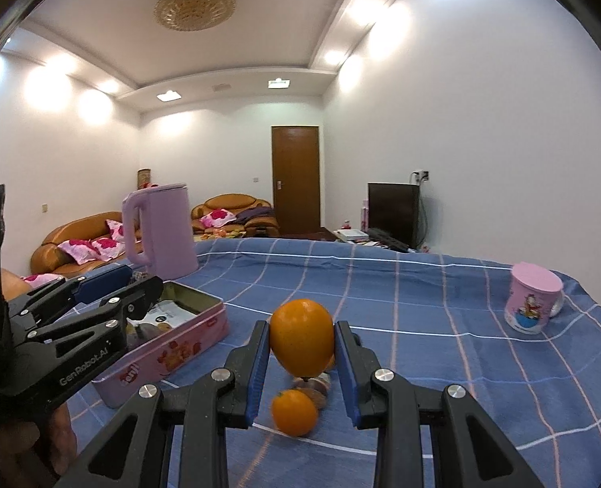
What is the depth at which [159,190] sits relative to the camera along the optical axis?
0.469m

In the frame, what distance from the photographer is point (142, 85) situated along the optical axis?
279.6 cm

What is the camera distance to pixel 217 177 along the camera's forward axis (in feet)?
13.831

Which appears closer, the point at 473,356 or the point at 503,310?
the point at 473,356

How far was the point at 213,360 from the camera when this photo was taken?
24.9 centimetres

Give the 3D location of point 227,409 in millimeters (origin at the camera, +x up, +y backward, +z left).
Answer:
(-50, -60, 22)

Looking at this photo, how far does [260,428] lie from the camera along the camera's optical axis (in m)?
0.162

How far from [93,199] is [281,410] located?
12.632ft

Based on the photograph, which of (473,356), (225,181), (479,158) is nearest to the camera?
(473,356)

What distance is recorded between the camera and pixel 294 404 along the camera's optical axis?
0.518ft

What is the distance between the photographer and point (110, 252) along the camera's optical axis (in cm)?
201.7

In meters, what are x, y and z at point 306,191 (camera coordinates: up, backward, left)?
(0.997, -4.593, -0.121)

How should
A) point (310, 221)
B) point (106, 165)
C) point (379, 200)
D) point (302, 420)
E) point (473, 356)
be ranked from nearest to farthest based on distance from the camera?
point (302, 420), point (473, 356), point (379, 200), point (106, 165), point (310, 221)

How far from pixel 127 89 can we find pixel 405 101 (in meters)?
4.041

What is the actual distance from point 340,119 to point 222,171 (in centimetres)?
226.4

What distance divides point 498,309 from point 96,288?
541 millimetres

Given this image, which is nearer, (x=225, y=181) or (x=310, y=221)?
(x=225, y=181)

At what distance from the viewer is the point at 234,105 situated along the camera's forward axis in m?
4.009

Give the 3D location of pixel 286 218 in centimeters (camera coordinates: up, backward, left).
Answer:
(47.2, -462.8, 27.0)

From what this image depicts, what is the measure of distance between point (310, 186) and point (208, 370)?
14.876 ft

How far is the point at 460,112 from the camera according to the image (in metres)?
1.081

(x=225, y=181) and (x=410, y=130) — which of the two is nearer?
(x=410, y=130)

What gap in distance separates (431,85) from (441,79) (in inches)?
4.91
